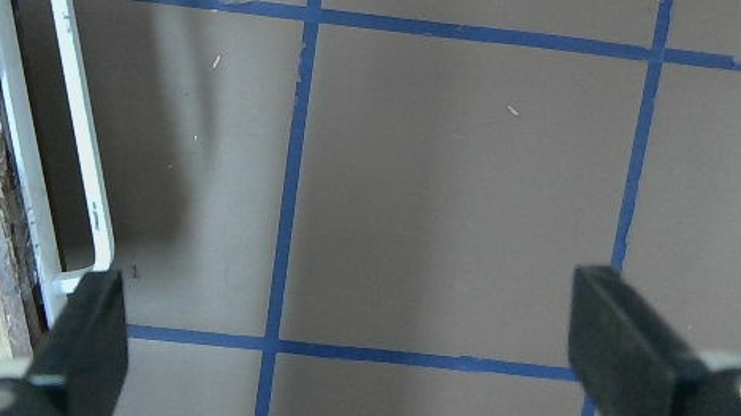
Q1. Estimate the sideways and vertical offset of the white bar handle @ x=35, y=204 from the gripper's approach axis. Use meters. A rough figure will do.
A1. It's 0.14 m left and 0.04 m down in the gripper's frame.

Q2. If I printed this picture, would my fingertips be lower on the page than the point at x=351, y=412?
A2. No.

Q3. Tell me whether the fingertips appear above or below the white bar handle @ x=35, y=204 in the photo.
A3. The fingertips appear below the white bar handle @ x=35, y=204 in the photo.

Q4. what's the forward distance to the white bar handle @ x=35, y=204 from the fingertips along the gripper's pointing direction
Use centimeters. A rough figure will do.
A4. Still 18 cm.

